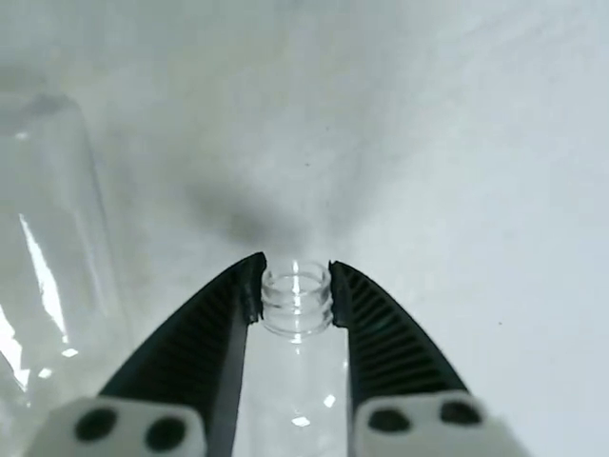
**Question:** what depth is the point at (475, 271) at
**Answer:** about 17.5cm

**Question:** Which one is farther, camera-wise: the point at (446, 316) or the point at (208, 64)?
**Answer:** the point at (446, 316)

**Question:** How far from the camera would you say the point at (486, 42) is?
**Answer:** about 13.5cm

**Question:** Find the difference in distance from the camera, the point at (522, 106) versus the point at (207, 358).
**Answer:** about 5.0cm

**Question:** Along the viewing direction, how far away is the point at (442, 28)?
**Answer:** about 13.1cm

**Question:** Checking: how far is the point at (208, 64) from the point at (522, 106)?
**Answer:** about 10.4cm

